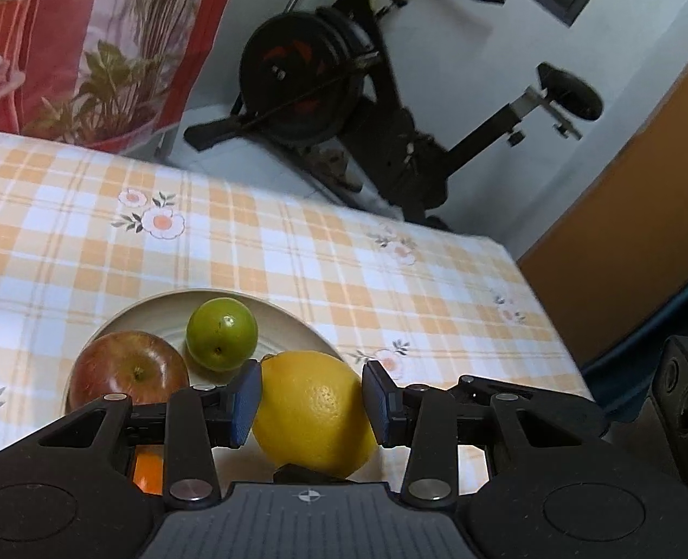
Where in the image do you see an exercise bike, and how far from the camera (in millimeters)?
(346, 70), 1100 millimeters

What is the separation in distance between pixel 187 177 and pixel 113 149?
0.503 m

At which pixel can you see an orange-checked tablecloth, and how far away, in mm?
[47, 244], 242 mm

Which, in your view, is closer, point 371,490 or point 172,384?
point 371,490

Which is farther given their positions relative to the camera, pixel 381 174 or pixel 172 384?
pixel 381 174

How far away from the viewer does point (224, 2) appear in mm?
718

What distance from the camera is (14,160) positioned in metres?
0.267

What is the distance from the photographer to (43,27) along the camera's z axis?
37.0 cm

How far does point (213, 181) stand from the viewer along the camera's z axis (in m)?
0.394

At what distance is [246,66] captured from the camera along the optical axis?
4.109ft

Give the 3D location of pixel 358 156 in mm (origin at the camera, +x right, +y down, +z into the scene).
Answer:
(49, -396, 1276)

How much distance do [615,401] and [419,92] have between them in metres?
1.154

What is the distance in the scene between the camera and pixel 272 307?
283mm

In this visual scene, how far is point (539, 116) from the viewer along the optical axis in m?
1.173

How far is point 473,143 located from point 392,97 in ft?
0.900

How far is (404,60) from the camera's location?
4.230ft

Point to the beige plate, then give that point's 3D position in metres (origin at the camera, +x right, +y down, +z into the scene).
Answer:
(145,309), at (-0.123, 0.019, 0.232)

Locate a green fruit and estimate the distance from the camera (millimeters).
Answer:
[222,333], 230 millimeters

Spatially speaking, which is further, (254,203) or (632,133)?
(632,133)

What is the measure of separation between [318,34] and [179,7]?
0.586 meters

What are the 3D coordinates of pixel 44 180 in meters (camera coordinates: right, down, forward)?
(-0.258, -0.087, 0.274)

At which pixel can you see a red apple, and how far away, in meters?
[129,374], 0.168 meters
